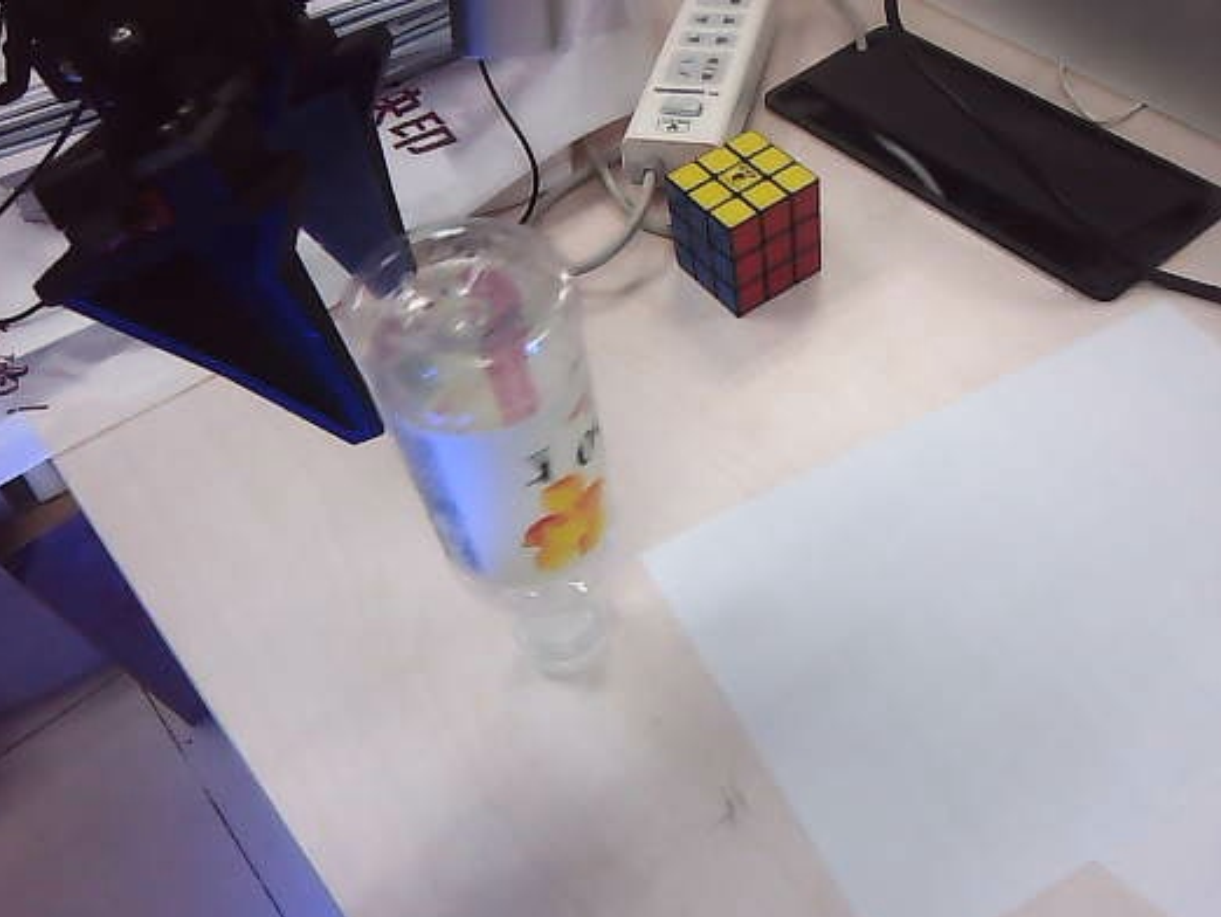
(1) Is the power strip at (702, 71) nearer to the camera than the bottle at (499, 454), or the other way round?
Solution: The bottle.
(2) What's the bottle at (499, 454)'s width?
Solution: 6.1 cm.
